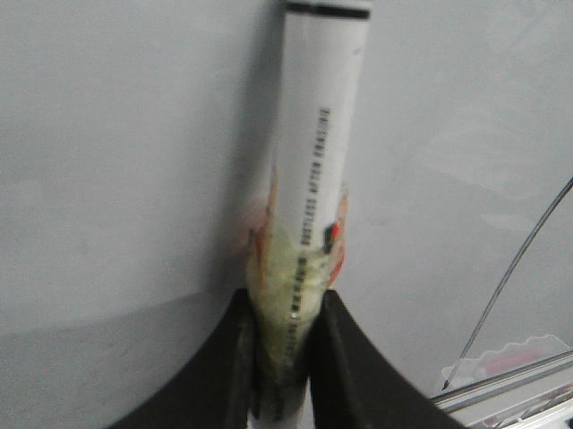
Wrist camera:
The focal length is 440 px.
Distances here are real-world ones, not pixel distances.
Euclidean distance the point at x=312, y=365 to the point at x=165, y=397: 0.044 m
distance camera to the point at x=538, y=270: 0.216 m
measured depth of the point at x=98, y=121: 0.084 m
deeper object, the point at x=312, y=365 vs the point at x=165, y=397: the point at x=312, y=365
